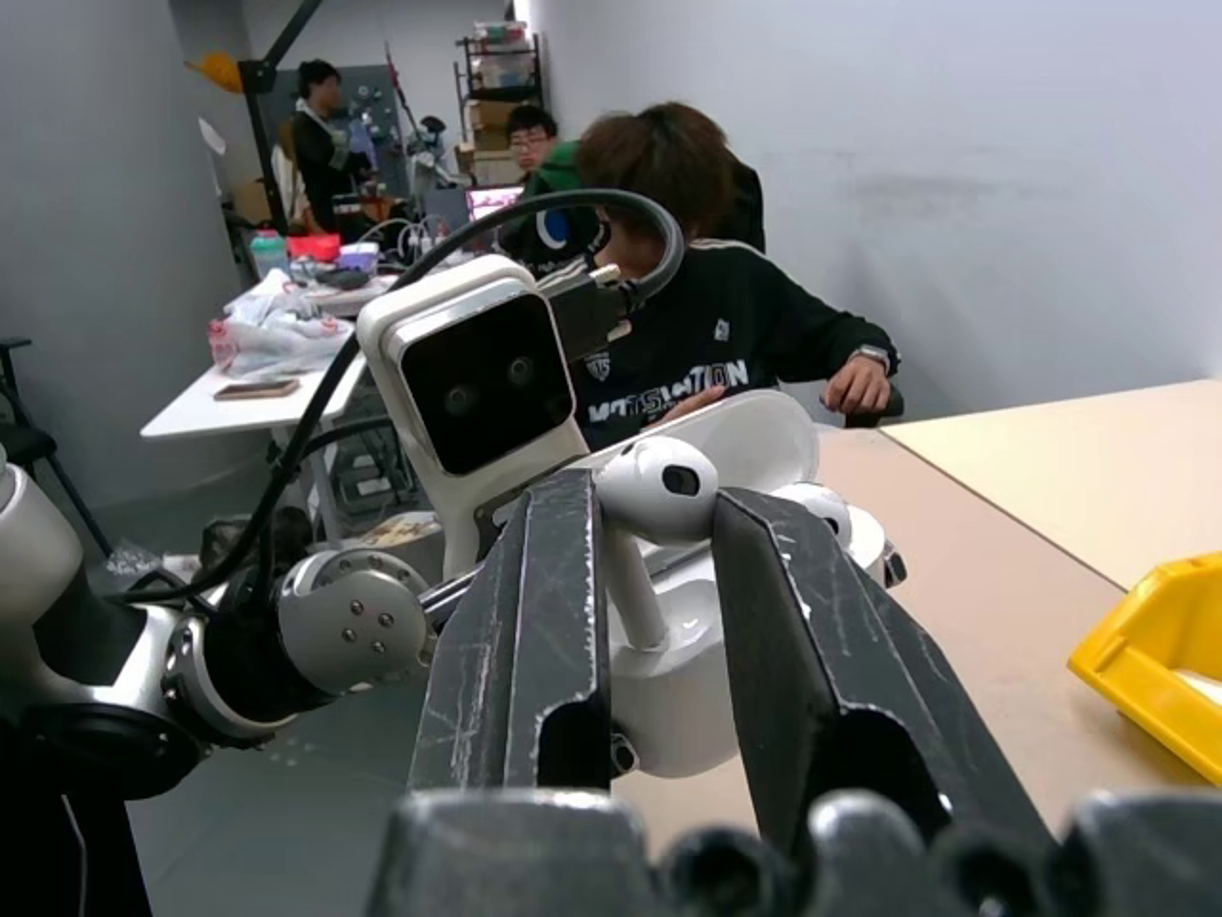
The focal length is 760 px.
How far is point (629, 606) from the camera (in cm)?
11.7
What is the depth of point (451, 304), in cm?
18.3
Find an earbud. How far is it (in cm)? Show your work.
Pixel: (659, 486)
Opposite edges: (656, 438), (656, 543)
Span in the image = 543 - 438 = 105 px
Physical span: about 1.4 cm
Distance = focal length * physical span / span in the image = 760 * 1.4 / 105 = 10.1 cm
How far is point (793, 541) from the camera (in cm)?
7.6
